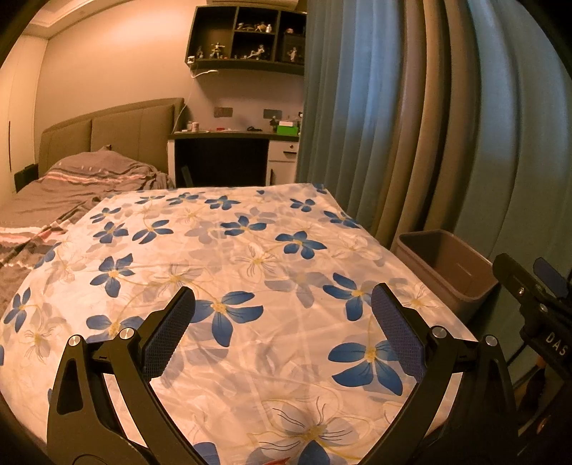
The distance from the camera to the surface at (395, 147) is 0.585m.
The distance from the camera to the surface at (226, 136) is 1.326m.
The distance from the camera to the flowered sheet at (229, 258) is 0.365m.
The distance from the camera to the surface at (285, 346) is 0.221m.
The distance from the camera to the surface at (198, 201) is 0.582m.
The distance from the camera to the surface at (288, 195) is 0.693m.
